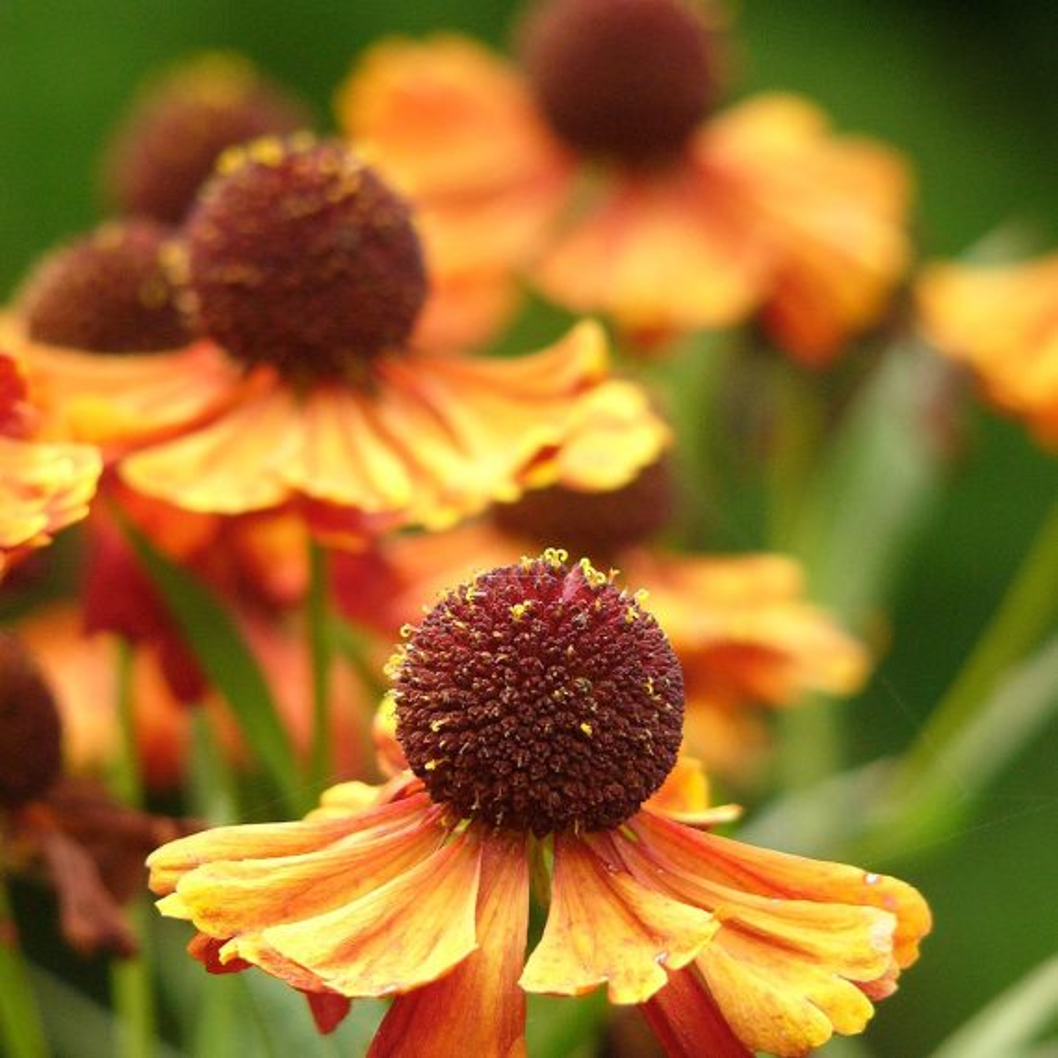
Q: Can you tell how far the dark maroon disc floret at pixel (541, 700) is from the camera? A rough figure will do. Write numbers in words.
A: Twenty-one centimetres
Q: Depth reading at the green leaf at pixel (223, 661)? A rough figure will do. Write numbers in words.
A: Twenty-four centimetres
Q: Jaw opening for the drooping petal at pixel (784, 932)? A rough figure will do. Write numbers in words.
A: One centimetre
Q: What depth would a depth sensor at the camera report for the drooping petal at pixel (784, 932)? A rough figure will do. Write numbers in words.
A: Twenty-one centimetres
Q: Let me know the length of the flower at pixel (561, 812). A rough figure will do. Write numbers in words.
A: Five centimetres
